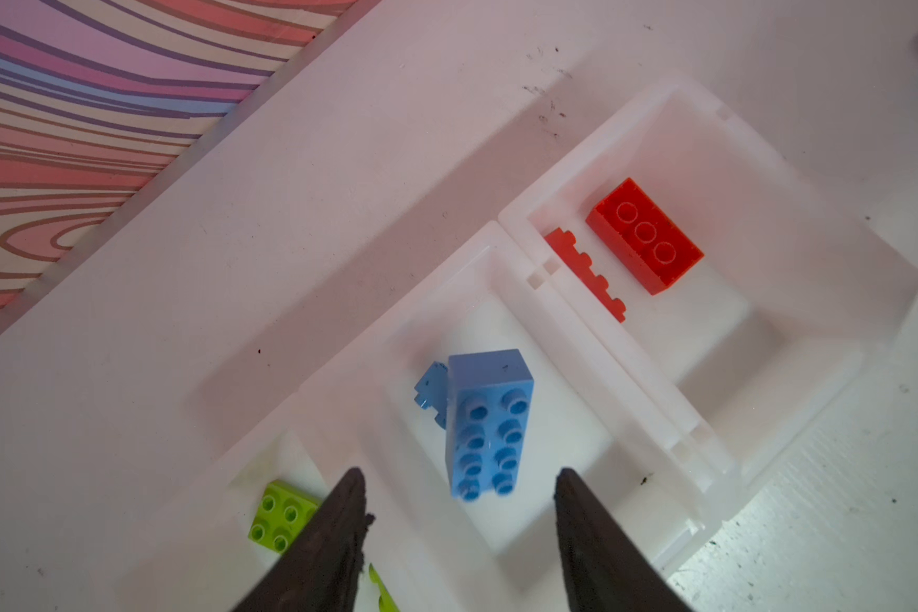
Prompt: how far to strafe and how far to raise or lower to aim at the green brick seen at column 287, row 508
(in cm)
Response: left by 10.3 cm, down by 11.9 cm

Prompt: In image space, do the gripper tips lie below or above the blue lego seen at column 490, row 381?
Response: below

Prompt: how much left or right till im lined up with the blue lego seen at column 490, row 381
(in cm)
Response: right by 1.5 cm

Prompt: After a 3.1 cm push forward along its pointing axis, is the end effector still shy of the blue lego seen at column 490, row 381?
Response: yes

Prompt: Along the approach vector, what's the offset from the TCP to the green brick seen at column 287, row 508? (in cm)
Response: 7.6 cm

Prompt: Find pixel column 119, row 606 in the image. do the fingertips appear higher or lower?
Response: higher

